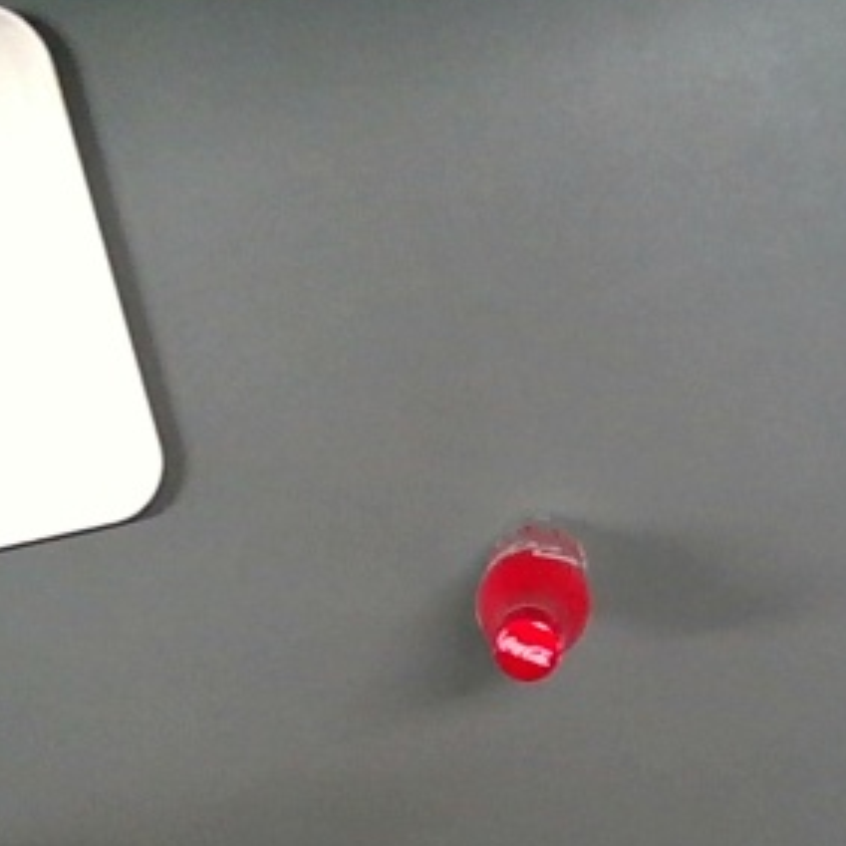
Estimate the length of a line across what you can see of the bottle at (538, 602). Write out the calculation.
True size ≈ 5.3 cm
Opposite edges: (476, 602), (590, 602)
Size in pixels = 590 - 476 = 114 px
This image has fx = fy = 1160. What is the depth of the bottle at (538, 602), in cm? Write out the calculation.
Distance = focal length × true size / size in pixels = 1160 × 5.3 / 114 = 53.9 cm
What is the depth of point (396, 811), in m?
0.658
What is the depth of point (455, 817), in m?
0.660
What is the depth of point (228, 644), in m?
0.637
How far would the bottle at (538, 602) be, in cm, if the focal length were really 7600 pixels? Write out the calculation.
Distance = focal length × true size / size in pixels = 7600 × 5.3 / 114 = 353.3 cm
